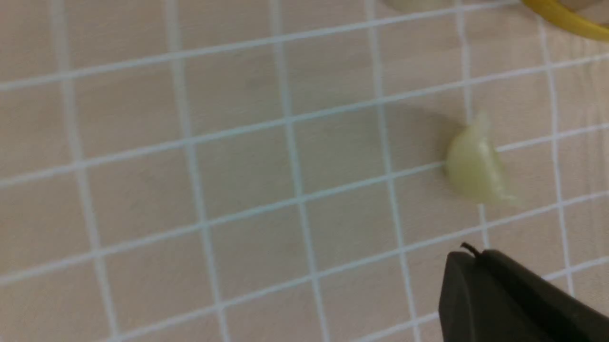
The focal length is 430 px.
> The spot at pixel (553, 192) is how far from the camera in cm? Reply in plain English.
It's about 24.8 centimeters away.
> The spot at pixel (146, 242) is how far from the camera in cm? Reply in plain English.
It's about 20.8 centimeters away.
> The spot at pixel (291, 75) is how far from the camera in cm? Reply in plain English.
It's about 21.8 centimeters away.
> The spot at pixel (140, 301) is how far from the camera in cm? Reply in plain English.
It's about 20.9 centimeters away.
> The spot at pixel (474, 142) is how far from the camera in cm? Reply in plain English.
It's about 23.7 centimeters away.
> The spot at pixel (8, 42) is how far from the camera in cm? Reply in plain English.
It's about 19.5 centimeters away.
> Quick one: depth of the spot at pixel (26, 224) in cm? Reply in plain English.
Approximately 19.8 centimeters.
